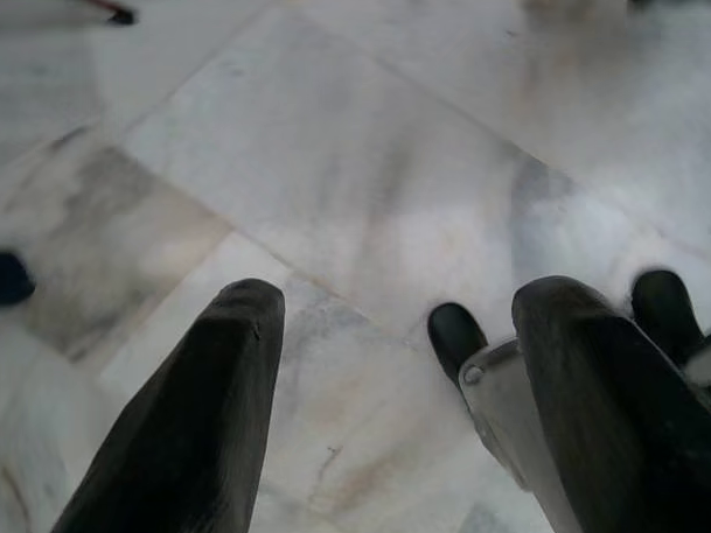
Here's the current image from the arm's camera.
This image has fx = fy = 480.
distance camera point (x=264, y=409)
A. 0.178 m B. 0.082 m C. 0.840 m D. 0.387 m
B
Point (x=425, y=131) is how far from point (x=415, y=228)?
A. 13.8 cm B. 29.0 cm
A
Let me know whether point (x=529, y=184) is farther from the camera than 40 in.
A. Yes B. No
B
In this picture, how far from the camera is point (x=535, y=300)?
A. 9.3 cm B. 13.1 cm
A
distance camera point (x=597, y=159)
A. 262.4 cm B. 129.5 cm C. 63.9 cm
C
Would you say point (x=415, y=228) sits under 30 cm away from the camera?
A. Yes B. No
B
